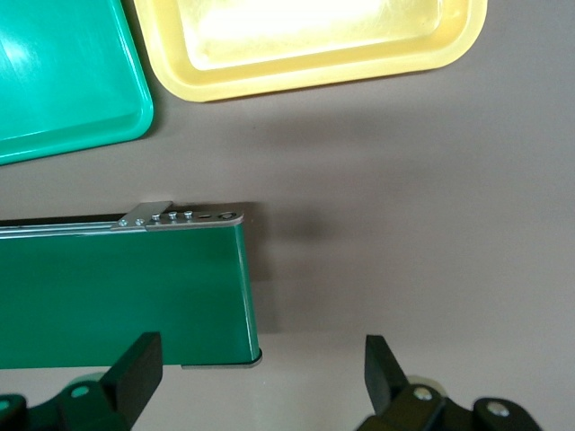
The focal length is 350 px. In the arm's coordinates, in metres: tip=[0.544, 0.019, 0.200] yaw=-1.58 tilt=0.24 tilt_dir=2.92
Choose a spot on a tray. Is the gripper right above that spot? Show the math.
Tray: at (214, 49)
Spot straight below the gripper: (287, 205)
Gap right in the picture: about -0.062 m
Gap up in the picture: about 0.145 m
Picture right, in the arm's axes = (cos(yaw), sin(yaw)) = (cos(-1.58), sin(-1.58)) = (-0.009, -1.000)
Picture up, in the arm's axes = (-sin(yaw), cos(yaw)) = (1.000, -0.009)
Move = gap right * picture right + gap up * picture up = -0.062 * (-0.009, -1.000) + 0.145 * (1.000, -0.009) = (0.146, 0.061) m
New position = tip + move = (0.544, 0.019) + (0.146, 0.061) = (0.690, 0.080) m
Distance to move = sqrt(0.146^2 + 0.061^2) = 0.158 m
Lined up (within 0.02 m)? 0.158 >= 0.02, so no
